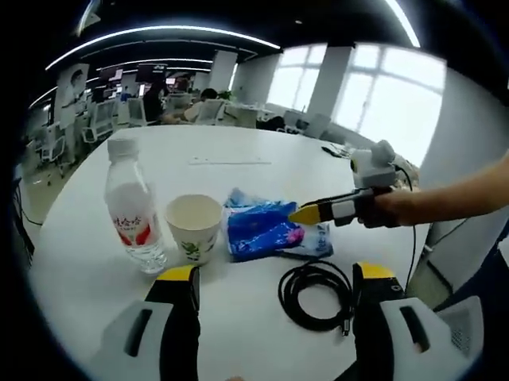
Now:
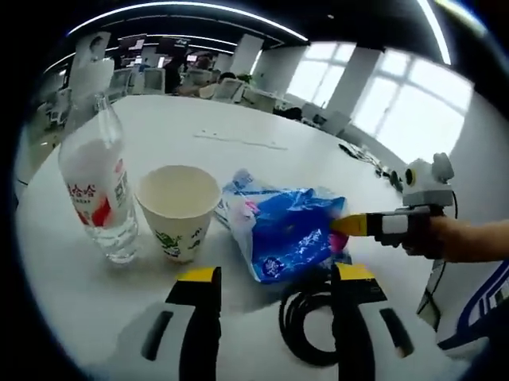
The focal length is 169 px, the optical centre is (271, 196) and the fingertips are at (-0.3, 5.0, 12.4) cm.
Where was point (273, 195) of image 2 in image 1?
[256, 205]
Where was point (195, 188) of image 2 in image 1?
[204, 208]
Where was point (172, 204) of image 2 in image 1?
[188, 222]
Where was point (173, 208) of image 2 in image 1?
[193, 223]
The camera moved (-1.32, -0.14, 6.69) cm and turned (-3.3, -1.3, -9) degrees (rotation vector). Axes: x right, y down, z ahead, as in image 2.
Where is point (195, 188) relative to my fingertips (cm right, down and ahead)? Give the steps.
In image 1: (204, 208)
Lens distortion: small
Corrected for the turn = (204, 208) rotated by (3.3, 1.3, 9) degrees = (208, 188)
Parallax in x = 208 - 195 = 13 px
Pixels from centre = 208 - 271 = -63 px
Depth = (focal length * move right - pixels from centre * move ahead) / parallax = (169 * (-1.32) - (-63) * 6.69) / 13 = (-223.08 - (-421.47)) / 13 = 198.39 / 13 = 15.3 cm
Right of the camera ~ -7.4 cm
Down from the camera ~ -0.8 cm
Offset = (right, down, depth) - fingertips = (-7.4, -0.8, 15.3) - (-0.3, 5.0, 12.4) = (-7.1, -5.8, 2.9) cm
Would closing now pinch that exact spot? no
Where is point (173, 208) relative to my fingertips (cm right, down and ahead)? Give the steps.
In image 1: (193, 223)
Lens distortion: too large to triangulate
Depth ~ 14.7 cm
Right of the camera ~ -9.7 cm
Down from the camera ~ 1.2 cm
Offset = (right, down, depth) - fingertips = (-9.7, 1.2, 14.7) - (-0.3, 5.0, 12.4) = (-9.4, -3.8, 2.3) cm
Would closing now pinch that exact spot? no
